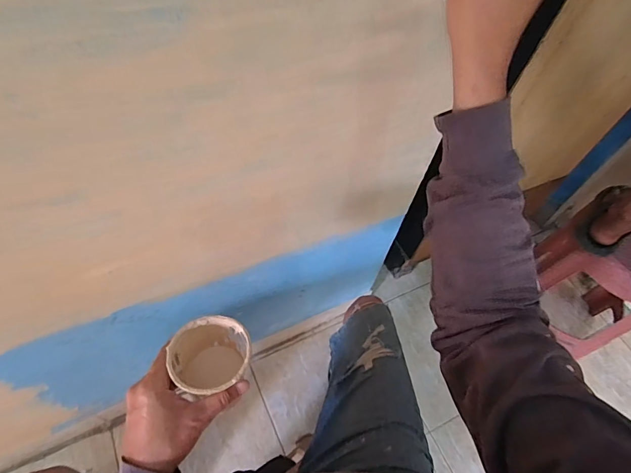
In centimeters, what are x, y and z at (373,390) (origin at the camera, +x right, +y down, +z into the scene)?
(9.5, 25.0, 62.0)

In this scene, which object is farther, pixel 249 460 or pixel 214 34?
pixel 249 460

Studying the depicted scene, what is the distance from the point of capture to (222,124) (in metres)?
0.450

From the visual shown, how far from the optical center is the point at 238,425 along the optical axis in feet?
3.577

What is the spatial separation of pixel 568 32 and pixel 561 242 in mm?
590

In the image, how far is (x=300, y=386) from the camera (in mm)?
1140

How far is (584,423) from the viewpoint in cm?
25.5

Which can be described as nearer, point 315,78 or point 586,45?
point 315,78

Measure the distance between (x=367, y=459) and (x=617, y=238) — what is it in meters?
0.818

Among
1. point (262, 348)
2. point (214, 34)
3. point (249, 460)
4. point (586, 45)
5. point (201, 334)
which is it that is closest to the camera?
point (214, 34)

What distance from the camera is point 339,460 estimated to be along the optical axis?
21.43 inches

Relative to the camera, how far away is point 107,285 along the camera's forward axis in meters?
0.621

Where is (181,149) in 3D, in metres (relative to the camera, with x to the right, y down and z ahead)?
(-0.158, -0.103, 0.451)

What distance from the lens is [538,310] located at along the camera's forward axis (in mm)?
348

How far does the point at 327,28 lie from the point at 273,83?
8.3cm

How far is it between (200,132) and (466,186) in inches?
11.76

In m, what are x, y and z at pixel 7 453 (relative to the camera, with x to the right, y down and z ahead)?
(-0.759, 0.535, 0.945)

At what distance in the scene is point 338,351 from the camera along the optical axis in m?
0.723

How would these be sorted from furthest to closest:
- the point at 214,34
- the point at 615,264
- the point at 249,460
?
the point at 249,460 > the point at 615,264 > the point at 214,34

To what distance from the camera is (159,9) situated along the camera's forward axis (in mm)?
334

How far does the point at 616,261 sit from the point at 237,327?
952 mm

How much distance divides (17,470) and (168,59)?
3.763 ft

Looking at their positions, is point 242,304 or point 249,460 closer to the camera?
point 242,304
